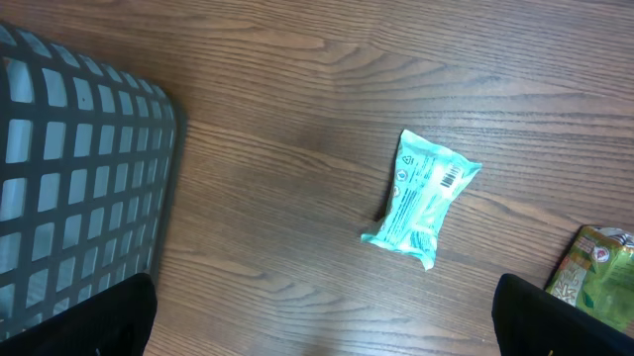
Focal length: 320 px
Input: Which way to the teal packet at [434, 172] from the tool tip, left or right?
Output: Right
Input: Determine if the end effector, advanced 10 centimetres along its pointing direction, would still be short of the teal packet. Return a boolean.
Output: True
